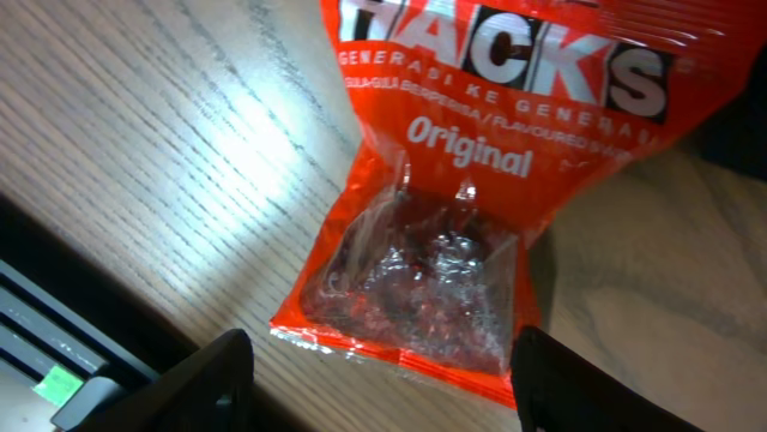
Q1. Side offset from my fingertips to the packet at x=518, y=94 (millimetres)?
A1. 35 mm right

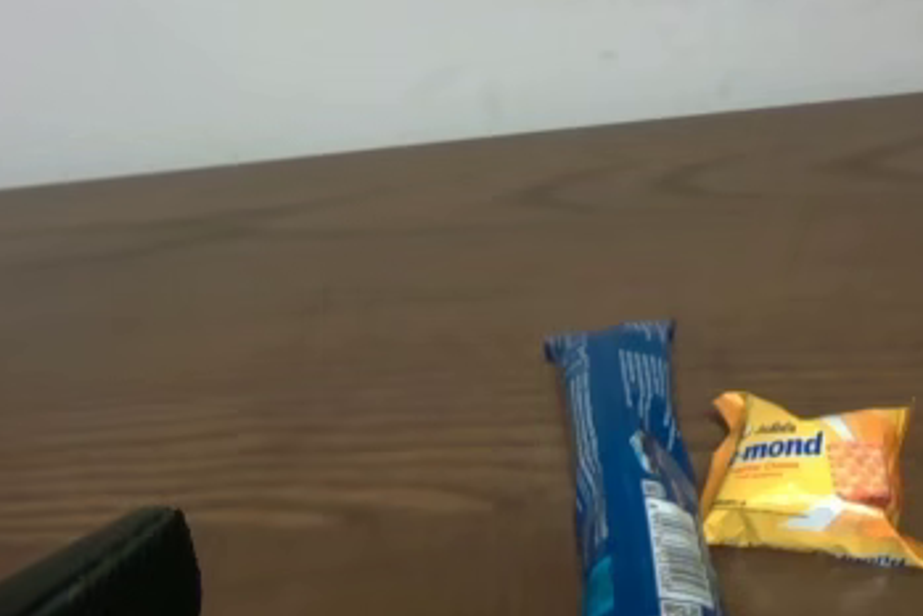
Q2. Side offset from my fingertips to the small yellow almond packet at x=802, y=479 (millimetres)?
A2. 72 mm right

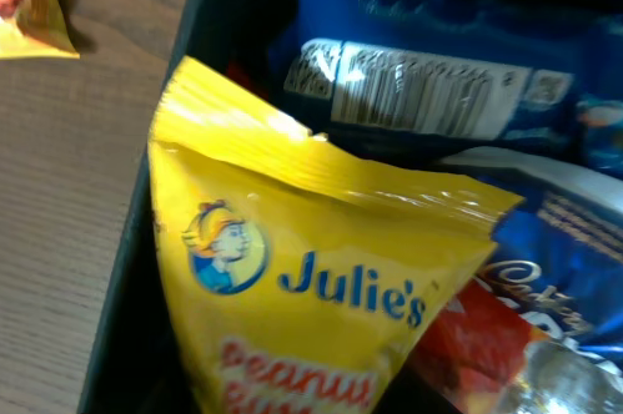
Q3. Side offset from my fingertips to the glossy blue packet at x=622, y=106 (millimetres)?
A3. 69 mm right

